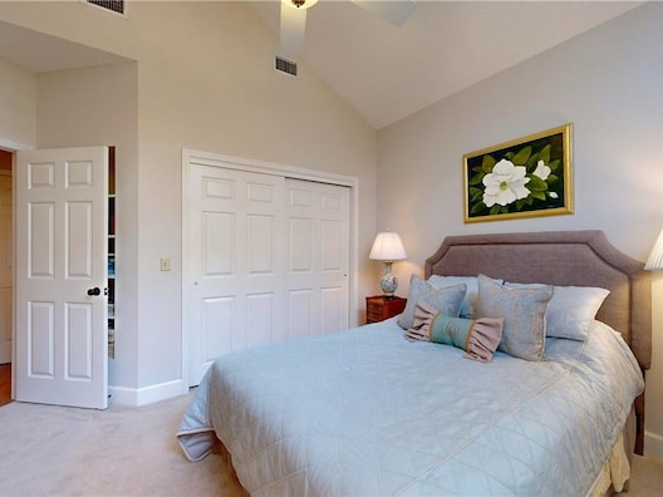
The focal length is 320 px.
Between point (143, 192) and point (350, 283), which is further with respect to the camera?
point (350, 283)

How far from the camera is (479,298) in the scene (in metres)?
1.97

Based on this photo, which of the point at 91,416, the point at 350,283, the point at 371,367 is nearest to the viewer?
the point at 371,367

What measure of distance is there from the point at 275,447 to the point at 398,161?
325cm

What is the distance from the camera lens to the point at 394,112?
358 centimetres

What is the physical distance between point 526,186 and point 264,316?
2.66 meters

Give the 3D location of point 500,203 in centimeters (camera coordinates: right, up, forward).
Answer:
(141, 37, 262)

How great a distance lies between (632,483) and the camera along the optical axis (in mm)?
1639

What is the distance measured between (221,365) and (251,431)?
1.86ft

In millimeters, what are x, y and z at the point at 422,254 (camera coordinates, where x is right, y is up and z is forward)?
(978, -62, 3365)

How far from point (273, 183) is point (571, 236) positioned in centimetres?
260

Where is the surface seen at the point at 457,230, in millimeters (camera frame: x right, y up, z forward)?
(1206, 172, 2990)

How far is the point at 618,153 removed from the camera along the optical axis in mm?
2008

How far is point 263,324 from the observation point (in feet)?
10.7

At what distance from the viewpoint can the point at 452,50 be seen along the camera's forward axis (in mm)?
2659

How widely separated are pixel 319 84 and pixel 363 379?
3300mm

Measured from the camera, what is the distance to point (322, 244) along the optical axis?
3.69 m

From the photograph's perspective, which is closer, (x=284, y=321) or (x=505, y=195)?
(x=505, y=195)

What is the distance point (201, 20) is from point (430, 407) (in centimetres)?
348

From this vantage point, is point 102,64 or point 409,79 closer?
point 102,64

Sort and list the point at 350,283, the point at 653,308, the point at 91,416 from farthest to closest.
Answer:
1. the point at 350,283
2. the point at 91,416
3. the point at 653,308

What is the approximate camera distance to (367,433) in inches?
39.0

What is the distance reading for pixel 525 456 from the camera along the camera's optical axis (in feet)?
3.06
